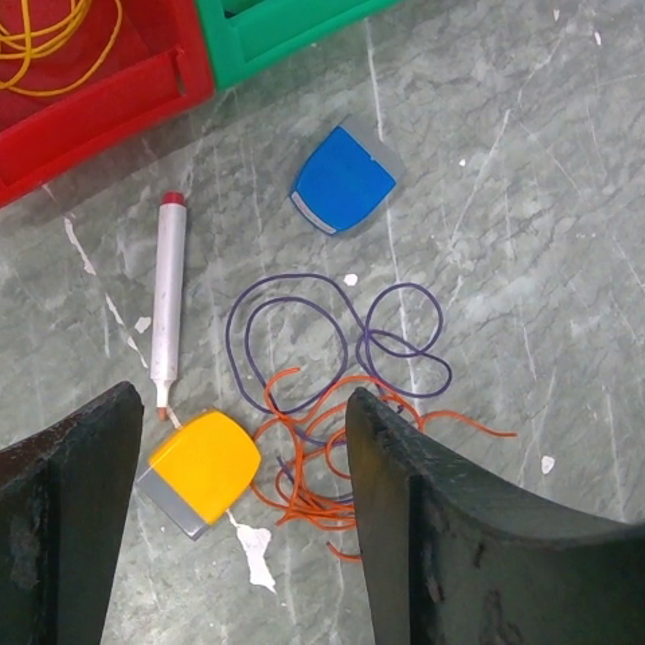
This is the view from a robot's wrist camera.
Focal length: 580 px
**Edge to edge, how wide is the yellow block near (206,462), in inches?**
1.7 inches

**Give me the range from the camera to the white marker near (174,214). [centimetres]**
28.5 centimetres

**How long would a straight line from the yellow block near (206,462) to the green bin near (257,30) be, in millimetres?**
201 millimetres

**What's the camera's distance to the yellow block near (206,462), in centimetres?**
27.3 centimetres

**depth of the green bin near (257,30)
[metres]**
0.263 metres

